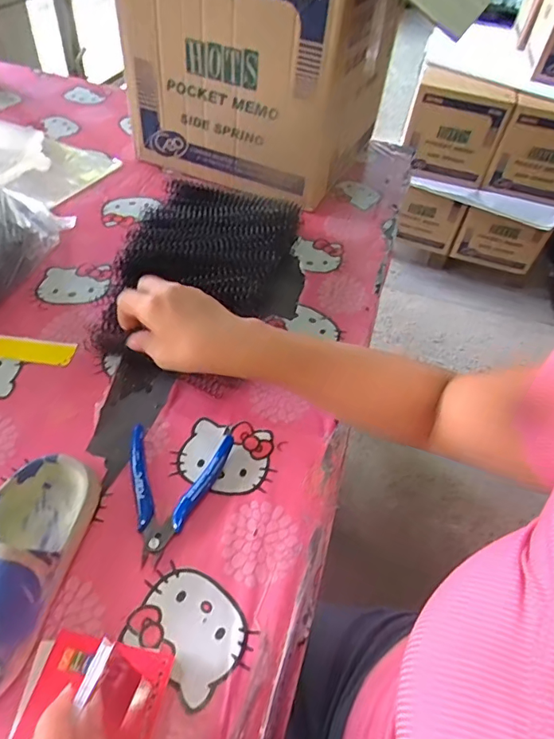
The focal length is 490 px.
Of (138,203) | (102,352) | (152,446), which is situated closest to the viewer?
(152,446)

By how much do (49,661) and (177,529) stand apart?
0.116m

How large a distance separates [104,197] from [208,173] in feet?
0.512

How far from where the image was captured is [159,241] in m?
0.532

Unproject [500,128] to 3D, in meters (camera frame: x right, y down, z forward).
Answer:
(0.687, -0.741, 1.519)

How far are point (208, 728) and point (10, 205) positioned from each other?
0.587 metres

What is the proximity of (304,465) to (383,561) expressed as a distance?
1057mm

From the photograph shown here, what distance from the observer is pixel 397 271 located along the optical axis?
2056 millimetres

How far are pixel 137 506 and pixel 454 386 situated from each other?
27.3cm

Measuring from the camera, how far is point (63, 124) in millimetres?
841

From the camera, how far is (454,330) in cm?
181.3

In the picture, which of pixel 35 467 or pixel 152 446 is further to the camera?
pixel 152 446

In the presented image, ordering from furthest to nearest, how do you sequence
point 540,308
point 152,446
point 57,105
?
point 540,308
point 57,105
point 152,446

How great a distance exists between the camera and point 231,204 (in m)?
0.589

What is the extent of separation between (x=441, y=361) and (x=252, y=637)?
1563 mm

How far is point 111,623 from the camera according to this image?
34.2 centimetres

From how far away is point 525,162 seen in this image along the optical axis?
5.151ft

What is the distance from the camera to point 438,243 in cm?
191.1

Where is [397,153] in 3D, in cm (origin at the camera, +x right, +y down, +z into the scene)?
(21.0, -37.7, 86.1)

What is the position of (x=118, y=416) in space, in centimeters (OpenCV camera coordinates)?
(-14.8, 4.3, 46.0)

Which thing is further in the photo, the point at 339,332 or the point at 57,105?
the point at 57,105

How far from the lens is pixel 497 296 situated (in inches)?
77.15

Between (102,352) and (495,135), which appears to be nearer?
(102,352)
